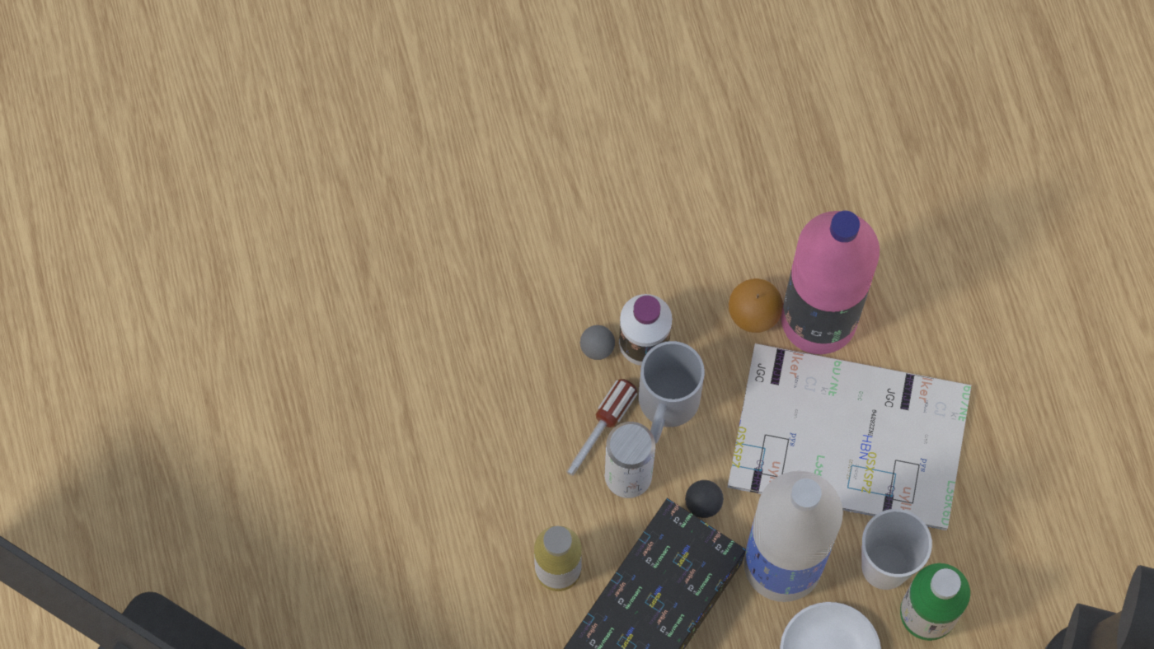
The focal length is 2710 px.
**How far away does the bottle @ [829, 282] sit from the point where this was shot?**
2.86 m, roughly.

**What's the as-the-crow-flies distance from the bottle @ [829, 282] to the mug @ [670, 385]?**
My estimate is 0.29 m.

**Camera-to-can @ [629, 459] range?**
Maybe 2.91 m.

